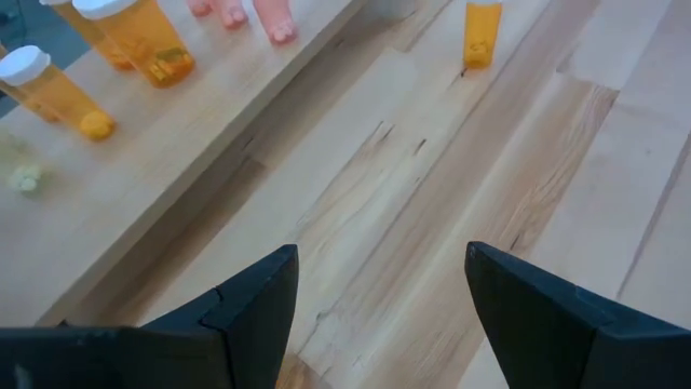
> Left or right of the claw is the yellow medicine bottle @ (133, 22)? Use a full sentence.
Aligning the TCP with the yellow medicine bottle @ (133, 22) requires a shift to the left.
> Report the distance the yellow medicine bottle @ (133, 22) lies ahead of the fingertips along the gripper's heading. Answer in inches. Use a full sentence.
The yellow medicine bottle @ (133, 22) lies ahead of the gripper tips, along the gripper axis, by 5.9 in.
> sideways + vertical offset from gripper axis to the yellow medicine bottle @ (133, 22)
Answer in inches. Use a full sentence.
The in-plane displacement from the gripper axis to the yellow medicine bottle @ (133, 22) amounts to 5.9 in to the left and 3.4 in up.
